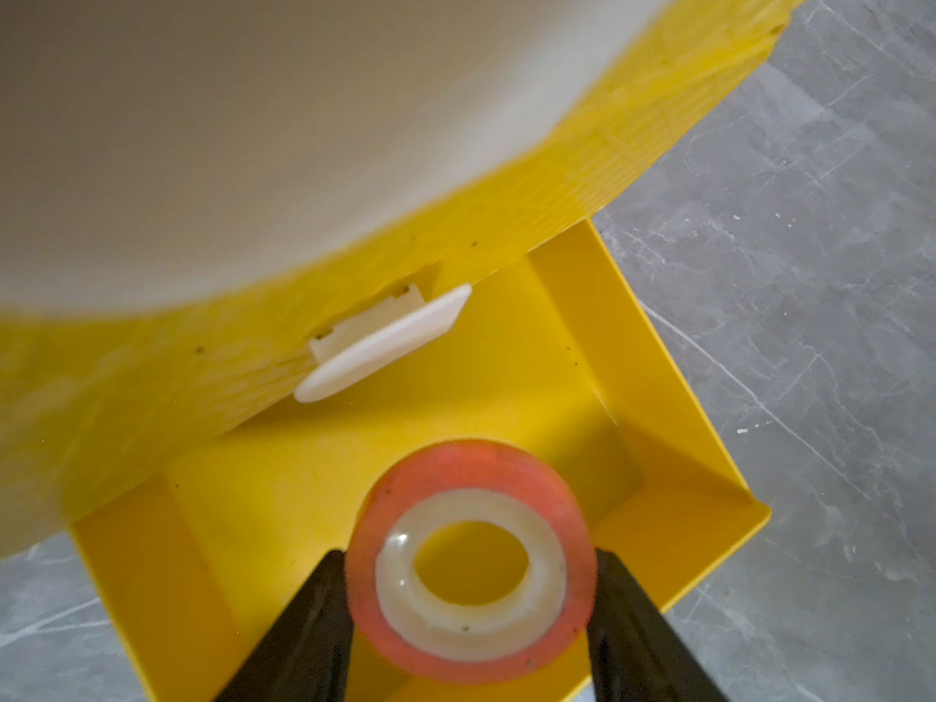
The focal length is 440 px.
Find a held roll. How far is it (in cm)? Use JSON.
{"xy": [469, 473], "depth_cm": 8.8}
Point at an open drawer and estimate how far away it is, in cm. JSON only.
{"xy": [579, 347], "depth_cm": 21.7}
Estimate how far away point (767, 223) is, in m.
0.26
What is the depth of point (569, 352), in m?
0.22
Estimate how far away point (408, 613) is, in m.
0.09
